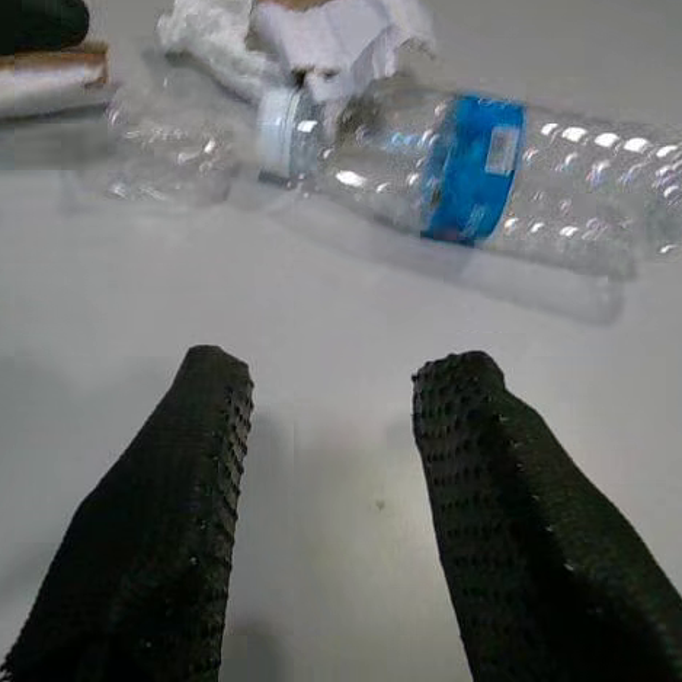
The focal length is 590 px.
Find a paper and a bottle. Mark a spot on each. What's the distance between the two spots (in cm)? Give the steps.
Paper: at (343, 42), depth ≈ 25.5 cm
Bottle: at (589, 195), depth ≈ 20.2 cm
Offset in the image plane ≈ 11.2 cm
Depth offset = 25.5 − 20.2 = 5.3 cm
Distance = √(offset in the image plane² + depth offset²) = √(11.2² + 5.3²) = 12.4 cm
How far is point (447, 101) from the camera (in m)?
0.208
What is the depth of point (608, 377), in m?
0.188
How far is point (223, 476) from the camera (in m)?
0.074
